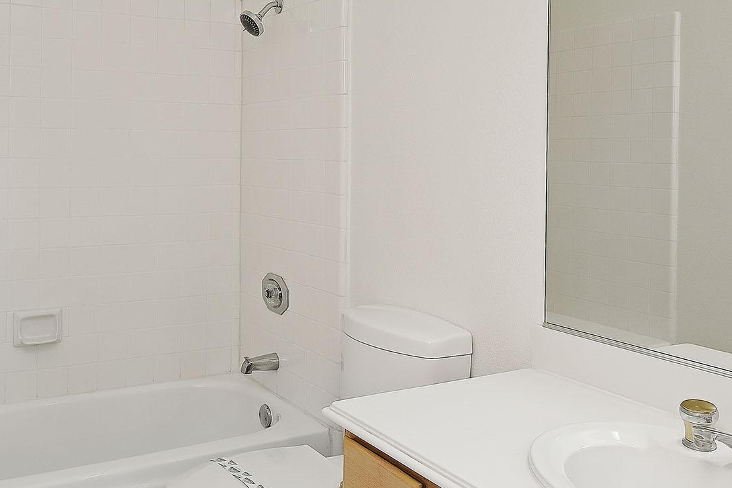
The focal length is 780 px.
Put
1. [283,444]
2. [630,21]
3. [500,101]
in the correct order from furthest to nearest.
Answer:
[283,444]
[500,101]
[630,21]

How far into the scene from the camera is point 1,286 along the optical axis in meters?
2.54

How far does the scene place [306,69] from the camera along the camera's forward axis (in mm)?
2524

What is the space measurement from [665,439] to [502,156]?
2.43 ft

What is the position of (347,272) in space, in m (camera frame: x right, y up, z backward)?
(-0.06, -0.08, -2.40)

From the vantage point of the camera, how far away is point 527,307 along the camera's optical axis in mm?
1786

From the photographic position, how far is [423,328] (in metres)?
1.98

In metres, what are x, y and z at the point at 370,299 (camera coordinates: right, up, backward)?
(0.00, -0.15, -2.31)

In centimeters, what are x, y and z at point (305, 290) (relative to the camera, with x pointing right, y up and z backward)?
(-21, -15, -260)

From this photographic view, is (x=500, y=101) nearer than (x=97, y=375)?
Yes

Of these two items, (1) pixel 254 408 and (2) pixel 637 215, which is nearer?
(2) pixel 637 215

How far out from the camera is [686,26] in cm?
140

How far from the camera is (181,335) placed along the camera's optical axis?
115 inches

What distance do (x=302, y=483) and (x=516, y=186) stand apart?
2.81 feet

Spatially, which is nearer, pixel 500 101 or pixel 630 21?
pixel 630 21

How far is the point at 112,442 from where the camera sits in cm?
273

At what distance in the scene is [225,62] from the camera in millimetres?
2905

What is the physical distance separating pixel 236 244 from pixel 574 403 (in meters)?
1.77

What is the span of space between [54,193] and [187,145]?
1.69 feet

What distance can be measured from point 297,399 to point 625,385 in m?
1.36

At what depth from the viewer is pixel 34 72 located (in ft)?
8.28

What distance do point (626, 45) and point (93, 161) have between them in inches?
73.5

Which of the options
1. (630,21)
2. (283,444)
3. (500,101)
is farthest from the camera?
(283,444)
